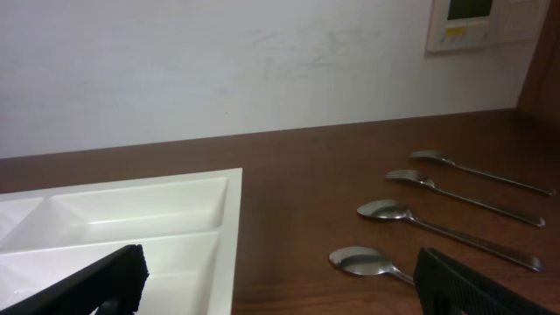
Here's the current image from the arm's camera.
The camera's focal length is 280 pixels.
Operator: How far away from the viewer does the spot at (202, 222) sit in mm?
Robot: 386 millimeters.
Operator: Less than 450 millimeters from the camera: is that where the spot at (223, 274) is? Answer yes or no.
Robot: Yes.
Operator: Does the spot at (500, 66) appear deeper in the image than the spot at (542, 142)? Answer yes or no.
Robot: Yes.
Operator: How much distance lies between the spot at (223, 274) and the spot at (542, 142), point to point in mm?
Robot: 591 millimeters.
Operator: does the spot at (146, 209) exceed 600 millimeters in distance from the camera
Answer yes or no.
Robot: No.
